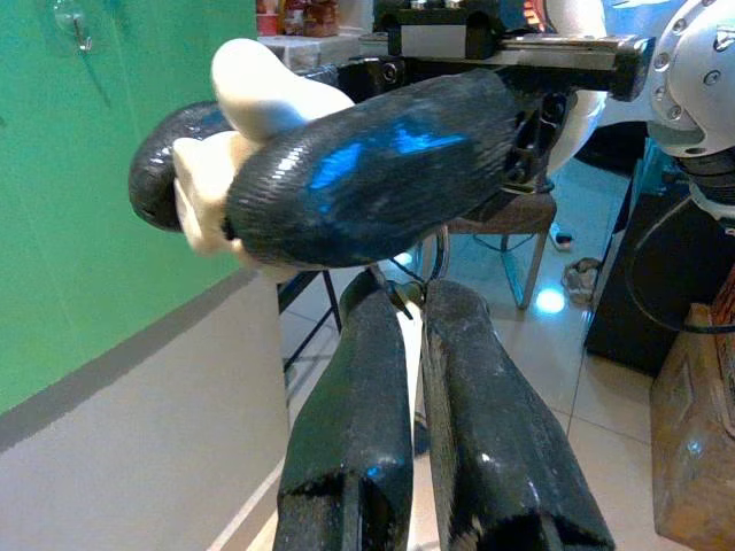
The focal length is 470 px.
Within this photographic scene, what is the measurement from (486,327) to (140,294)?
518 mm

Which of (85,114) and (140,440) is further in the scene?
(140,440)

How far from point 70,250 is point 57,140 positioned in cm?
10.0

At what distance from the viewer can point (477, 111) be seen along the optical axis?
3.18 inches

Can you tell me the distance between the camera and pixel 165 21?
0.461 metres

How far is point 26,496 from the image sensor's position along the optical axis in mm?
485

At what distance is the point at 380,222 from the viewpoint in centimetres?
6.8

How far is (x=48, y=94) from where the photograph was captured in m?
0.383

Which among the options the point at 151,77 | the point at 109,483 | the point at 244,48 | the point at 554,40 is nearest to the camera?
the point at 244,48

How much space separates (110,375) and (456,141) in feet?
1.884

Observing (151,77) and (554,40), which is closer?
(554,40)

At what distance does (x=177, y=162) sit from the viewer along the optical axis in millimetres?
77

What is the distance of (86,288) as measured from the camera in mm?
455

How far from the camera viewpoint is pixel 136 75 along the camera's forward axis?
44.6cm

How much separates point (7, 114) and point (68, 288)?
0.520 ft

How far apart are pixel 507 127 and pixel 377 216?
0.121 ft

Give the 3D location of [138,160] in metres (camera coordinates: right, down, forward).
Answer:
(-0.041, -0.020, 0.083)

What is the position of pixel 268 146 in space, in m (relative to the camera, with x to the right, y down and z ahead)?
(-0.015, -0.018, 0.066)

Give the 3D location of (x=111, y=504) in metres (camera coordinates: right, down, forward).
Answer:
(-0.333, 0.299, 0.596)

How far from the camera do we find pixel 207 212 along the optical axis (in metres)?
0.072

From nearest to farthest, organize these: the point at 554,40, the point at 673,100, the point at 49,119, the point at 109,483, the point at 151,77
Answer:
the point at 554,40, the point at 673,100, the point at 49,119, the point at 151,77, the point at 109,483

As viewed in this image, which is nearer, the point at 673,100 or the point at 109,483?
the point at 673,100

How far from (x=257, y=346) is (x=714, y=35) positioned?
0.735 metres
